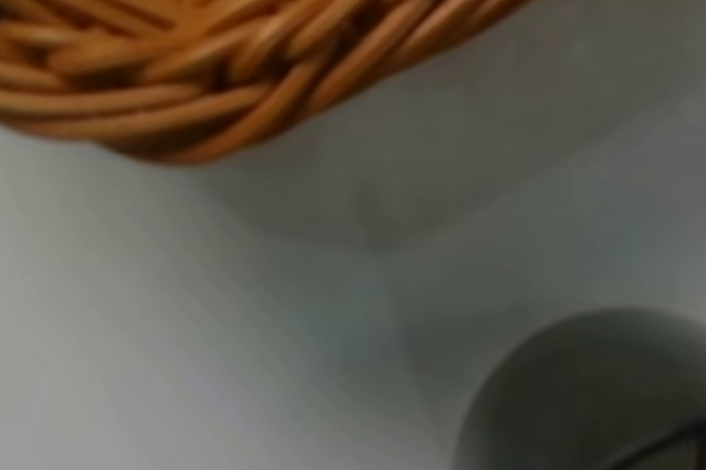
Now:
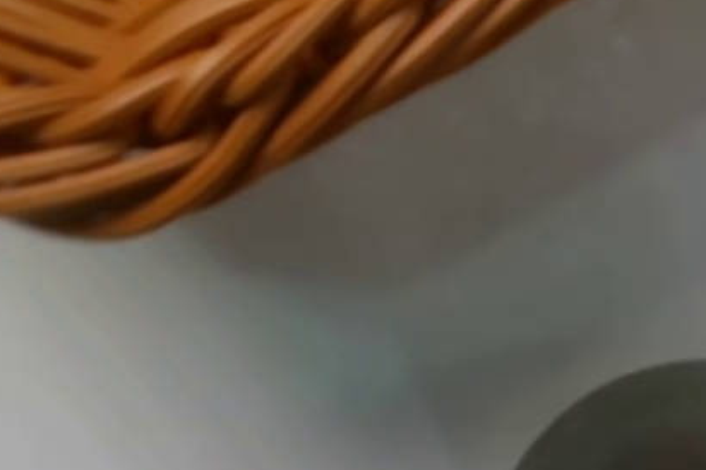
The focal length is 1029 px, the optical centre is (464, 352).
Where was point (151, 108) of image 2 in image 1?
[228, 58]
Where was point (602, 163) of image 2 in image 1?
[565, 145]
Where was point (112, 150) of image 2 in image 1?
[192, 90]
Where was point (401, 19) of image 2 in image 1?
[420, 0]
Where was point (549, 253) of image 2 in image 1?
[518, 219]
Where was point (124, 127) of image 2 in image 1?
[204, 72]
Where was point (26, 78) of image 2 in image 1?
[123, 32]
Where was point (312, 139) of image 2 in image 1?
[348, 89]
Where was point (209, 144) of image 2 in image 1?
[268, 90]
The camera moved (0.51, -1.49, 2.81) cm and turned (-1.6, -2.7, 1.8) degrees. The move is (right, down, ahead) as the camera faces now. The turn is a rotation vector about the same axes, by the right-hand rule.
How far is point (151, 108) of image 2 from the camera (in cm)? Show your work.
Match in image 1: (228, 58)
Lens distortion: small
With the camera's turn undone = (228, 58) rotated by (1.6, 2.7, -1.8) degrees = (267, 37)
Parallax in x = 267 - 151 = 116 px
Pixels from centre = 267 - 464 = -197 px
Depth = (focal length * move right - pixels from centre * move ahead) / parallax = (1029 * 0.51 - (-197) * 2.81) / 116 = (524.79 - (-553.57)) / 116 = 1078.36 / 116 = 9.3 cm
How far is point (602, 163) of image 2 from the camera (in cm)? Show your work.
Match in image 1: (565, 145)
Lens distortion: small
With the camera's turn undone = (565, 145) rotated by (1.6, 2.7, -1.8) degrees = (608, 110)
Parallax in y = 110 - 163 = -53 px
Pixels from centre = 110 - 352 = -242 px
Depth = (focal length * move down - pixels from centre * move ahead) / parallax = (1029 * (-1.49) - (-242) * 2.81) / (-53) = (-1533.21 - (-680.02)) / (-53) = -853.19 / (-53) = 16.1 cm
